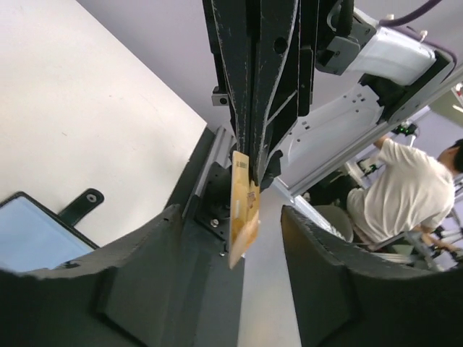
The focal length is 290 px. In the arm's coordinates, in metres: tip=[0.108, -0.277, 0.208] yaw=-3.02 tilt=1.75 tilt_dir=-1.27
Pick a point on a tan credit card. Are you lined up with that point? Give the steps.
Tan credit card: pixel (244, 204)
Going straight down, the gripper lands at: (64, 337)
Offset right in the image ≈ -0.006 m (measured in the arm's xy plane; from this camera angle, the point appears right of the landing spot)
Offset up in the image ≈ -0.012 m (measured in the arm's xy plane; from this camera angle, the point appears above the landing spot)
Image right, in the arm's axes = (cos(yaw), sin(yaw)) = (cos(-3.02), sin(-3.02)) = (-0.993, -0.121)
Image up, in the arm's axes = (-sin(yaw), cos(yaw)) = (0.121, -0.993)
Move = offset right × image right + offset up × image up = -0.006 × (-0.993, -0.121) + (-0.012) × (0.121, -0.993) = (0.005, 0.013) m
New position = tip + move = (0.108, -0.277) + (0.005, 0.013) = (0.113, -0.264) m
Distance to move = √(0.005² + 0.013²) = 0.014 m
Lined up (within 0.02 m)? 0.014 < 0.02, so yes
